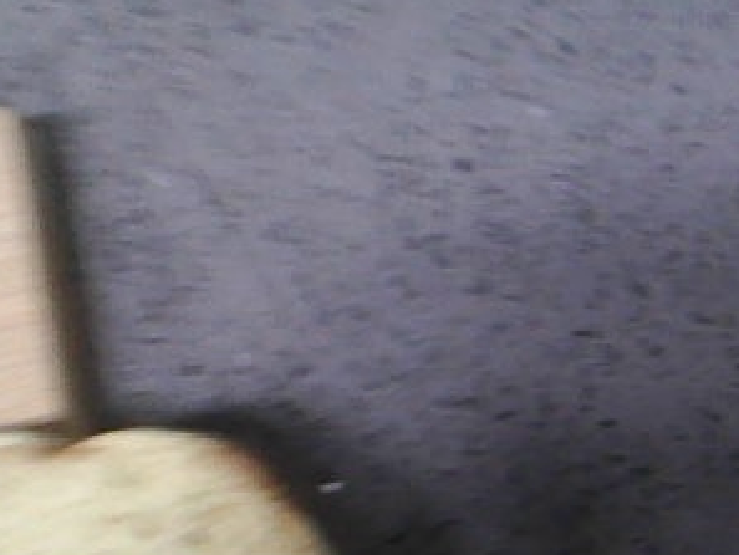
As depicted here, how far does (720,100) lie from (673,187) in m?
0.022

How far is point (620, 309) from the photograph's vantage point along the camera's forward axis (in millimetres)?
245

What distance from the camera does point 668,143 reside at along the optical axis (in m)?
0.255

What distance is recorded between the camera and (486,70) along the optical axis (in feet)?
0.865

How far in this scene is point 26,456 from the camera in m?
0.214

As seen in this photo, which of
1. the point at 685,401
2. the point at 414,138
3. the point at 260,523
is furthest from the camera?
the point at 414,138

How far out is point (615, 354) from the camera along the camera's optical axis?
0.796 ft

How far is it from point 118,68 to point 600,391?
0.125m

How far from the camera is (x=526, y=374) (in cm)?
24.3

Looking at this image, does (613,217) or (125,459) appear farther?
(613,217)

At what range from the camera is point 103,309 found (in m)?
0.255

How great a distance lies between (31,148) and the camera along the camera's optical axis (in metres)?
0.254

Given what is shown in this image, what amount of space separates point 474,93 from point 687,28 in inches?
1.88

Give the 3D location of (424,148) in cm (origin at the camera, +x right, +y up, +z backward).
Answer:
(1.2, 2.7, -25.9)

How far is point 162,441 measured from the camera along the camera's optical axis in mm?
211

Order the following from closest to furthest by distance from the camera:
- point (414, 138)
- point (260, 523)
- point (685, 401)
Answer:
point (260, 523)
point (685, 401)
point (414, 138)

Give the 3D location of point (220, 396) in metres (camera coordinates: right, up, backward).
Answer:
(-0.030, -0.024, -0.247)

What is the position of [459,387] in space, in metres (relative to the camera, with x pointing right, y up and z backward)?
(0.018, -0.022, -0.243)

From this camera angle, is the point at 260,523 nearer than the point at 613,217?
Yes

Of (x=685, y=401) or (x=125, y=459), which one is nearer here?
(x=125, y=459)

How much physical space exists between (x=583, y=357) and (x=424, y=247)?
0.130 ft

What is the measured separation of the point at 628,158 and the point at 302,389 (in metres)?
0.083

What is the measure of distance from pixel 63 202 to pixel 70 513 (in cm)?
7.8
